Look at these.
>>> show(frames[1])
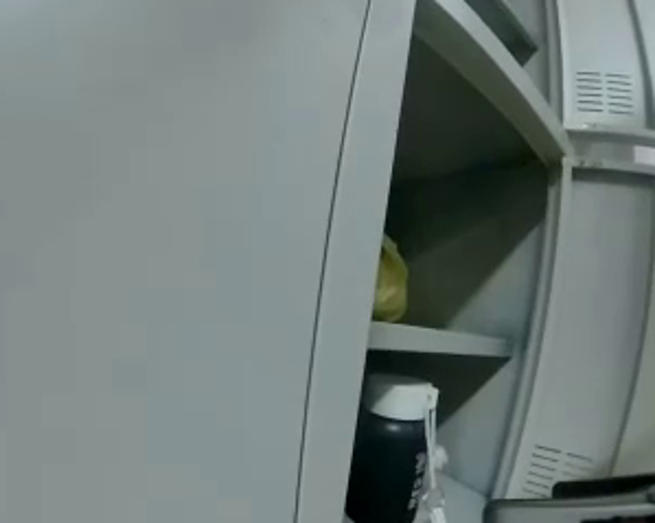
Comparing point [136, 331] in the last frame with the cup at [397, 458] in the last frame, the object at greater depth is the cup at [397, 458] in the last frame.
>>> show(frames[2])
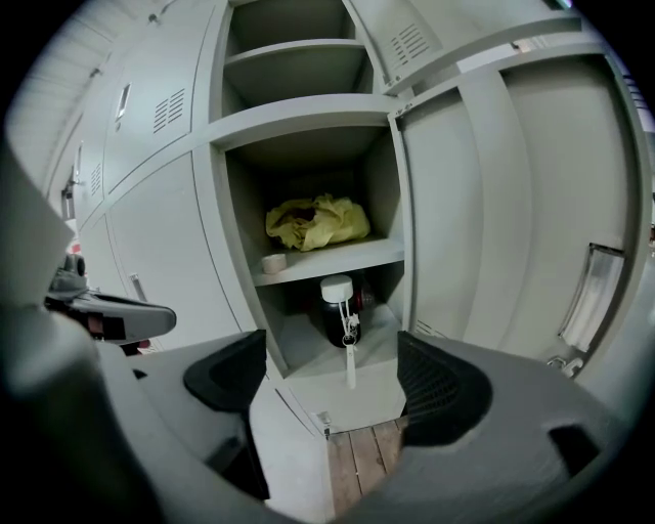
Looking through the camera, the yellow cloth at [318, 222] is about 34.2 centimetres away.
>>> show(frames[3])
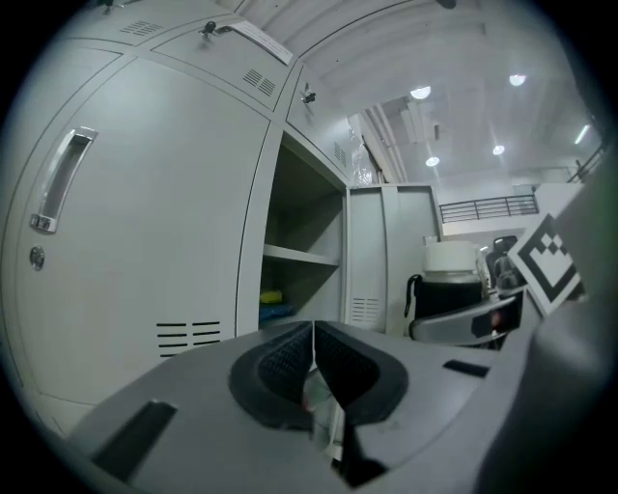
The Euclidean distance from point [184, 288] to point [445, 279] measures 28.0 centimetres.
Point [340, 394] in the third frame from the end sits 14.3 centimetres from the camera.
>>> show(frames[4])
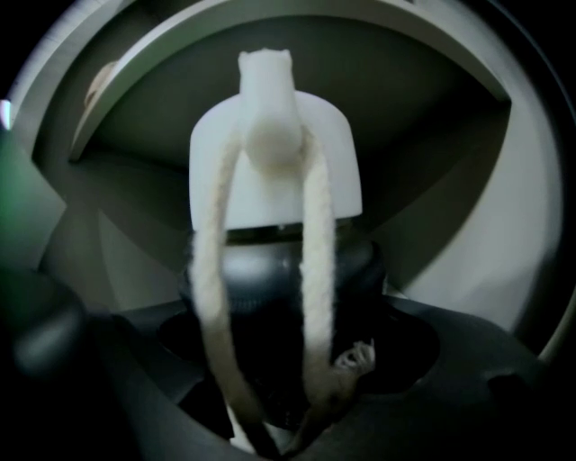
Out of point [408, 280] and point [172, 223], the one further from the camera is point [172, 223].
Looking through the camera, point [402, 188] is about 14.5 centimetres away.
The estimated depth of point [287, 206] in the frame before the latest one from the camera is 61.6 centimetres.
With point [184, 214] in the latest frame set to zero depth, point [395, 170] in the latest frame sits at -3.2 centimetres.
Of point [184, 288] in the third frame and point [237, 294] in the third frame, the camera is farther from point [237, 294] in the third frame.
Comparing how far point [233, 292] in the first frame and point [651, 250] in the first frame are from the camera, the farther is point [651, 250] in the first frame.
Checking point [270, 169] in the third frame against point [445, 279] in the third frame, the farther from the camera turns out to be point [270, 169] in the third frame.
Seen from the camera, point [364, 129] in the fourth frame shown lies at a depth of 11.9 centimetres.
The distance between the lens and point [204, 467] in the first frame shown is 10.7 centimetres.
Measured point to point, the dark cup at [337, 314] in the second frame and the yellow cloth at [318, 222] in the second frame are 20.2 centimetres apart.
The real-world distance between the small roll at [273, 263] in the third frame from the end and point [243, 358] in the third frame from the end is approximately 20.7 centimetres.
